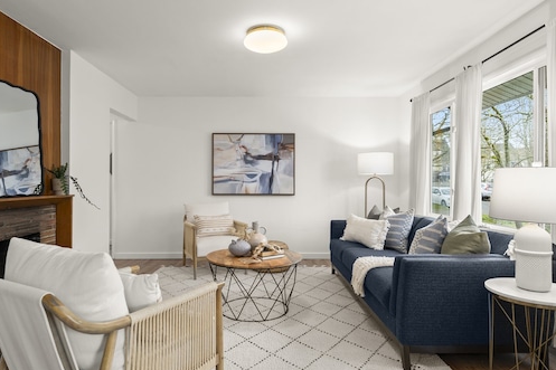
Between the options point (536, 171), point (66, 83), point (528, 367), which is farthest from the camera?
point (66, 83)

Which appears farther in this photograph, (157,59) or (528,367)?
(157,59)

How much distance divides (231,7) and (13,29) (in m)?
1.89

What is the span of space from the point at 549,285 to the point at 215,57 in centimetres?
348

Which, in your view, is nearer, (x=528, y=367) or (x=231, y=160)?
(x=528, y=367)

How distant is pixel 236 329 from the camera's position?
286cm

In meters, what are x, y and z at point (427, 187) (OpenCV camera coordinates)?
(1.97, 0.03, 4.69)

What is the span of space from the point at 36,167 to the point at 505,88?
14.4 ft

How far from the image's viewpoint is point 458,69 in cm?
389

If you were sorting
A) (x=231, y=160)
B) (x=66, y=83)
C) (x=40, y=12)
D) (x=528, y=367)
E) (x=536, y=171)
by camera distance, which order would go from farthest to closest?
(x=231, y=160) > (x=66, y=83) > (x=40, y=12) > (x=528, y=367) > (x=536, y=171)

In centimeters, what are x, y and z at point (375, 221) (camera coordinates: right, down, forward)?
(109, 42, 400)

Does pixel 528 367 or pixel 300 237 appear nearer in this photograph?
pixel 528 367

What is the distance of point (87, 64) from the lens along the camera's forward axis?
3.99m

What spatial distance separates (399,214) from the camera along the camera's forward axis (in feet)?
13.5

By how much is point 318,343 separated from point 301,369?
0.40m

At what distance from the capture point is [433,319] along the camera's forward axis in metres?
2.26

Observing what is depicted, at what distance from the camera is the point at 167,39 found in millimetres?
3368

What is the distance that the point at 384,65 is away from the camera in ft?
13.6

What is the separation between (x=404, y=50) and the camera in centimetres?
371

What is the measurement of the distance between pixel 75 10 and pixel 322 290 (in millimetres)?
3511

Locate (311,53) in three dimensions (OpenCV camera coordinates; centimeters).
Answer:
(35, -140, 374)

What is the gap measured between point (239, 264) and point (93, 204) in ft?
7.09

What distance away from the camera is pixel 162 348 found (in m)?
1.53
